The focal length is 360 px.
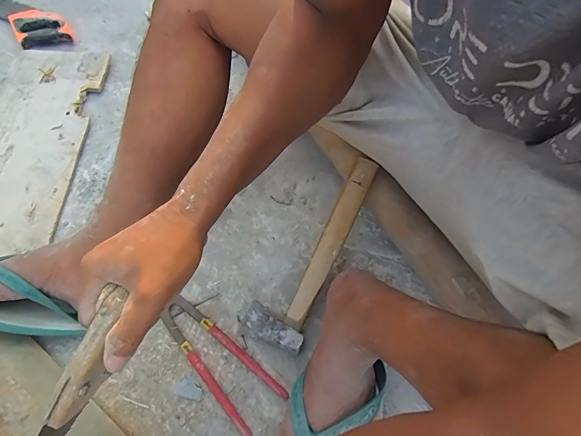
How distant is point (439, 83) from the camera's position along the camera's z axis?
0.949 feet

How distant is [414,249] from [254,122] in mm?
332

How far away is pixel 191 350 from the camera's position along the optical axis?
1.621 feet

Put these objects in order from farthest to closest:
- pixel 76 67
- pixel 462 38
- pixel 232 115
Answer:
1. pixel 76 67
2. pixel 232 115
3. pixel 462 38

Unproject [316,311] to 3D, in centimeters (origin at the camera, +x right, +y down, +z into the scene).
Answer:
(3.3, 13.4, 54.2)

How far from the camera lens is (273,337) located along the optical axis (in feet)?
1.684

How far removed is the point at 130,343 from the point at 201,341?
0.863 feet

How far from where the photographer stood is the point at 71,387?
10.63 inches

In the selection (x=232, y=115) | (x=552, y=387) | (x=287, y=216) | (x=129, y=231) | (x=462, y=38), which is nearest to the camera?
(x=552, y=387)

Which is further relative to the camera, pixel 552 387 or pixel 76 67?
pixel 76 67

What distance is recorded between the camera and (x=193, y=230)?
0.287m

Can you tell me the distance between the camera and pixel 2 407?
1.188 feet

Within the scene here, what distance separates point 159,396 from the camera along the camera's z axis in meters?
0.468

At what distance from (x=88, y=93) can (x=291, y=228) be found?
49.7 centimetres

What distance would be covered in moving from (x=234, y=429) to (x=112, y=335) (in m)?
0.284

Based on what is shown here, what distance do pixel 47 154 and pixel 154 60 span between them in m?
0.311

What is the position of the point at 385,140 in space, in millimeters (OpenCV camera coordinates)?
(104, -90, 426)

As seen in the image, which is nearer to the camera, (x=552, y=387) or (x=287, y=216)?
(x=552, y=387)

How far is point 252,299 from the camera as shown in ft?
1.781

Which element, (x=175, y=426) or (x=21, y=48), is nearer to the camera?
(x=175, y=426)

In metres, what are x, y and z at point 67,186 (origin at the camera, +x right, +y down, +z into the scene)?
(-0.385, -0.055, 0.575)

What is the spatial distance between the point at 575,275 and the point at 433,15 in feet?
0.640

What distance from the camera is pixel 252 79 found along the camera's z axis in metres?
0.324
